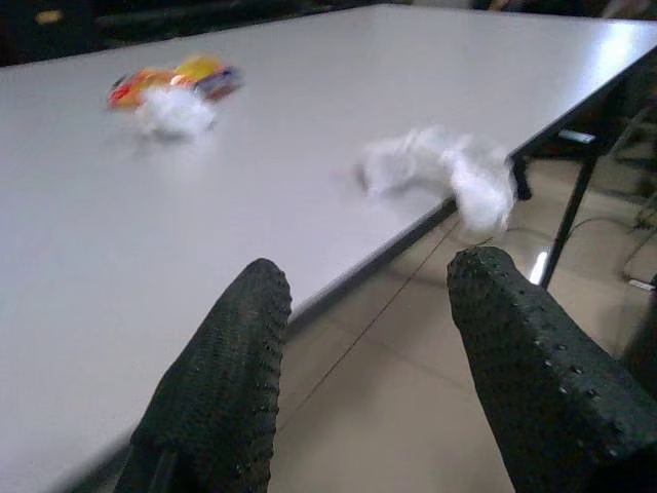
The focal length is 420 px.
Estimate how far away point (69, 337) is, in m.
0.20
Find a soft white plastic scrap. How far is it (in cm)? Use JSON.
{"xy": [464, 166], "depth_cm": 28.5}
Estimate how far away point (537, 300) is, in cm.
7.4
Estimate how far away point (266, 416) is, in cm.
7.3
